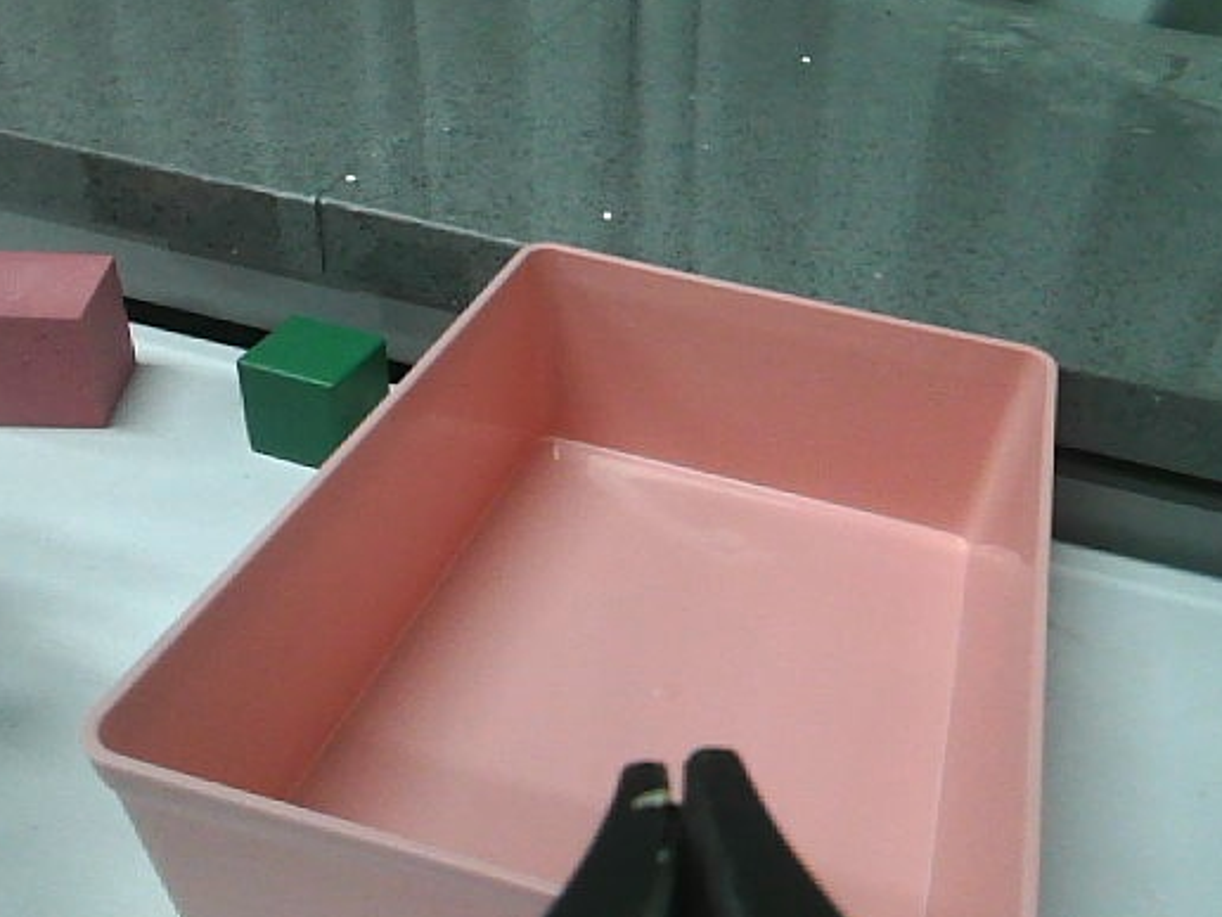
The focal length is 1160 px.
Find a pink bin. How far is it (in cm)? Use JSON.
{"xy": [664, 512], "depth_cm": 54.7}
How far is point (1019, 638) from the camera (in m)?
0.384
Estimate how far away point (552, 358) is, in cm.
55.3
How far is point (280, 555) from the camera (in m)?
0.363
